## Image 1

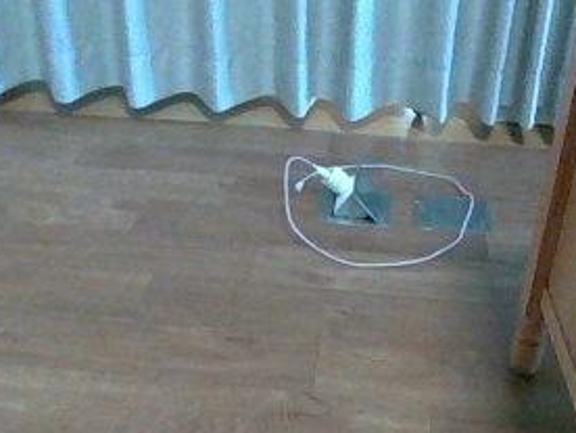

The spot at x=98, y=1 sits 5.3 ft from the camera.
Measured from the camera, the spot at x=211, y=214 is 4.5 ft away.
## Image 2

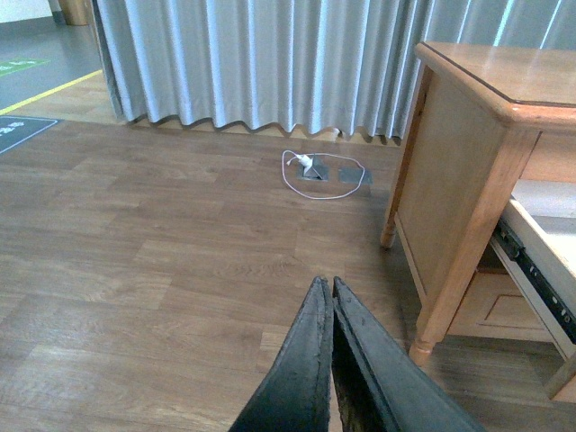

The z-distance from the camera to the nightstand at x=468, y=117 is 1.6 ft.
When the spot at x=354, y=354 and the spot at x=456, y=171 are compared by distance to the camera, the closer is the spot at x=354, y=354.
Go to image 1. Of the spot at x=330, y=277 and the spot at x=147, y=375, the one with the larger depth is the spot at x=330, y=277.
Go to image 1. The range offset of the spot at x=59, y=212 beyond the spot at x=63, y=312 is 0.8 ft.
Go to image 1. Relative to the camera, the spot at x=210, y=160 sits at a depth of 5.1 ft.
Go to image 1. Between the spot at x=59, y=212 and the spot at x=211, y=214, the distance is 0.8 ft.
